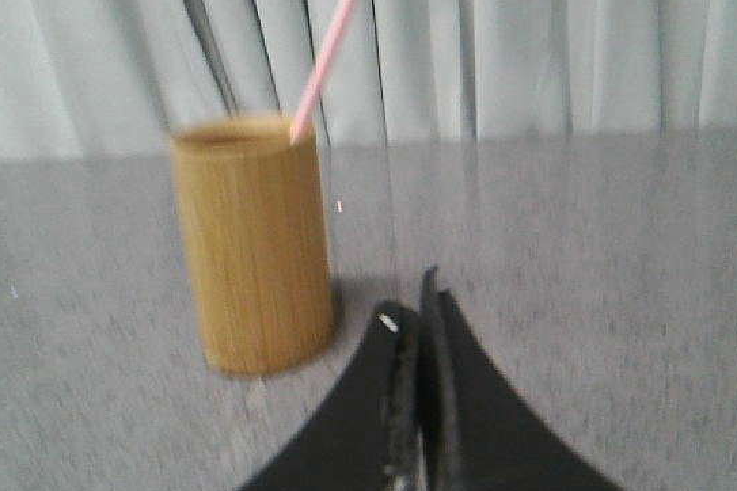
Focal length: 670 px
**Sorting the image centre and the wooden cup at pixel 247,187 by x descending, which comes first, the object or the centre?**
The centre.

**Would cropping away the right half of the photo leave the wooden cup at pixel 247,187 in it?**
Yes.

